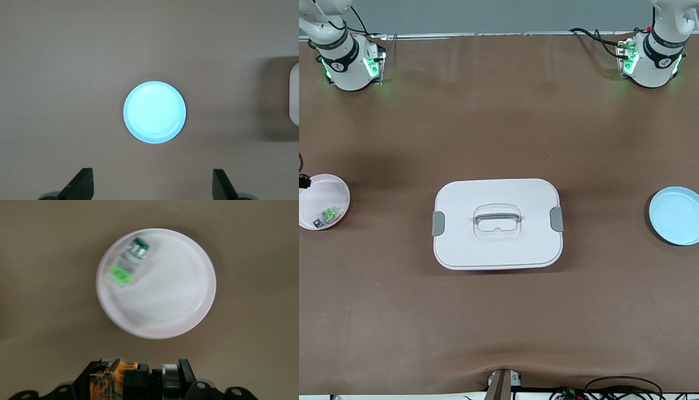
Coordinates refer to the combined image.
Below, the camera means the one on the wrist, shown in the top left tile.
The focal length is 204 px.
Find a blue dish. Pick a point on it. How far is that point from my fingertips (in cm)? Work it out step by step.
Where the fingertips would meet: at (152, 180), depth ≈ 16.4 cm
Blue dish: at (154, 113), depth ≈ 61.6 cm
Ahead = object depth − fingertip depth = 61.6 − 16.4 = 45.2 cm
Right of the fingertips ≈ -2.3 cm
Down from the fingertips ≈ -3.3 cm
Distance = √(ahead² + right² + down²) = √(45.2² + (-2.3)² + (-3.3)²) = 45.4 cm
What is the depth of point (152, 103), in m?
0.614
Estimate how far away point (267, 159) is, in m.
0.625
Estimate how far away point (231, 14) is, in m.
0.590
